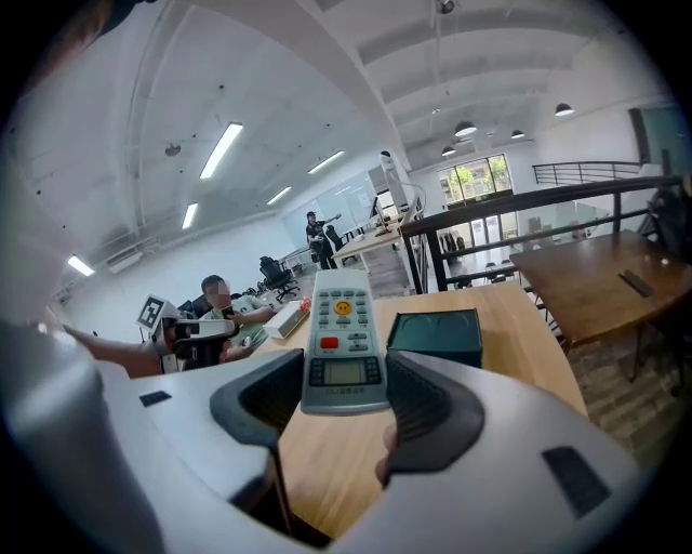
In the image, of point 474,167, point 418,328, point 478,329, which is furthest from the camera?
point 474,167

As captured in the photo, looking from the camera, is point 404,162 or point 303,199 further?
point 303,199

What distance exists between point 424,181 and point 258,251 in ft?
23.449

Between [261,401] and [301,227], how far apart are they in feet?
22.794

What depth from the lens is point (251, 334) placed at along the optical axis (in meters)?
0.966

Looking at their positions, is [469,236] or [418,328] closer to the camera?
[418,328]

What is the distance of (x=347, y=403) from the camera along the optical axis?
0.078 m

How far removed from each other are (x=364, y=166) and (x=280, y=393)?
5.856 meters

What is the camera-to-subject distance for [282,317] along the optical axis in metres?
0.851

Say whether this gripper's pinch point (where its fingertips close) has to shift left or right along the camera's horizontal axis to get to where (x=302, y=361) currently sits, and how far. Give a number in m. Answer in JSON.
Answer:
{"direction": "left", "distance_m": 0.021}

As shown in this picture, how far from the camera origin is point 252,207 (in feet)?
18.812

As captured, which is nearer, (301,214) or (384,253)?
(384,253)

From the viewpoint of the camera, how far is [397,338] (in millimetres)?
437

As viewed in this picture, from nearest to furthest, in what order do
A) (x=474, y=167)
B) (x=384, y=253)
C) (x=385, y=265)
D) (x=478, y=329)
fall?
1. (x=478, y=329)
2. (x=385, y=265)
3. (x=384, y=253)
4. (x=474, y=167)

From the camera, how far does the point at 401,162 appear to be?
170.32 inches

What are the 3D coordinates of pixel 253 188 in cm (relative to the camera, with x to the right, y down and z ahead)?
(-339.2, -308.9, 508.0)

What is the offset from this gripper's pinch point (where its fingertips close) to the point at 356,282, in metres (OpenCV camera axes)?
(0.015, -0.045, 0.024)

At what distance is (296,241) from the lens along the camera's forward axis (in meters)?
6.777

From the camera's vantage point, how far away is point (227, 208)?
4886mm

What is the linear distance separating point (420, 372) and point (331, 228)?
4.634 metres

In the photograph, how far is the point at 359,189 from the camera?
5.130 metres

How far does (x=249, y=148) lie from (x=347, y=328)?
186.93 inches

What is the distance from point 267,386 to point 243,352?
3.474 feet

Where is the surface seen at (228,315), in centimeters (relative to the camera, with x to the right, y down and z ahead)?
(-79.9, 28.5, 94.6)

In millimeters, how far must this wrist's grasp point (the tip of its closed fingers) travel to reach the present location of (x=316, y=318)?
26

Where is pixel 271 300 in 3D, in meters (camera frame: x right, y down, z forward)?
(-2.109, 0.760, 4.334)

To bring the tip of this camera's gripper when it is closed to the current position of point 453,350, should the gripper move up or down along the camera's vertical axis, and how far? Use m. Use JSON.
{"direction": "down", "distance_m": 0.128}
